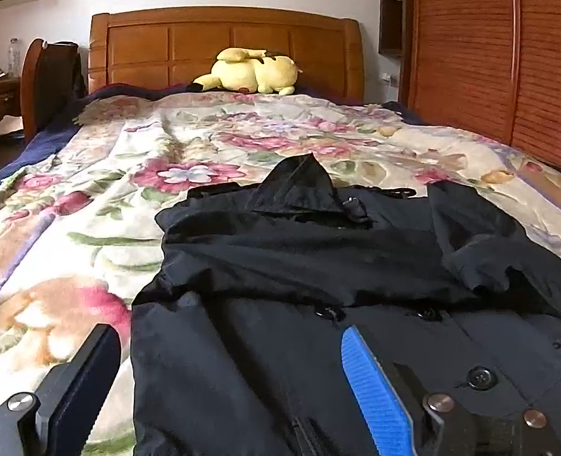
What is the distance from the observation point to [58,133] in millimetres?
961

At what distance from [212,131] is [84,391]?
3.249ft

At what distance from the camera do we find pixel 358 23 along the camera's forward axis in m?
1.778

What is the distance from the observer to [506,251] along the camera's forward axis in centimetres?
31.5

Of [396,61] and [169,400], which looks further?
[396,61]

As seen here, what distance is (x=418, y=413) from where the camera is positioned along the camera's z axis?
0.070 meters

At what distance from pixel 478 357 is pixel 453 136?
0.839 m

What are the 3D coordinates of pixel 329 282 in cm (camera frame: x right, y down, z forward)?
(4.3, 4.7, 30.8)

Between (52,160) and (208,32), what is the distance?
1.184 m

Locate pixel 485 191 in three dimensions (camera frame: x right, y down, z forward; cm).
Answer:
(43.7, -7.9, 67.2)

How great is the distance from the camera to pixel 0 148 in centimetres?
105.9

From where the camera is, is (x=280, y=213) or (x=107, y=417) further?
(x=280, y=213)

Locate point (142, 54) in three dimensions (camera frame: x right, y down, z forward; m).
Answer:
(-0.642, -0.852, 1.506)

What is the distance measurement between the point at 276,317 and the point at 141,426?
0.138 meters

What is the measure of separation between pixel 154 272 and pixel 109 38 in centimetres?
163.1

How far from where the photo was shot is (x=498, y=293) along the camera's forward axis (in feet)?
0.993

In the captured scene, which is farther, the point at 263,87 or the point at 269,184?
the point at 263,87

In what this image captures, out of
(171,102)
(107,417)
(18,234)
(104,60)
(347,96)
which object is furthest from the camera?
(347,96)

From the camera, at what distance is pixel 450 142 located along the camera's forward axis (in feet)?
2.966

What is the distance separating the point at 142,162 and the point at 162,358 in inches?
19.94

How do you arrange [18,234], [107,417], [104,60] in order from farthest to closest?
1. [104,60]
2. [18,234]
3. [107,417]

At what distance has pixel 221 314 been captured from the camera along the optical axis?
0.273 metres

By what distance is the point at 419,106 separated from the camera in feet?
5.013
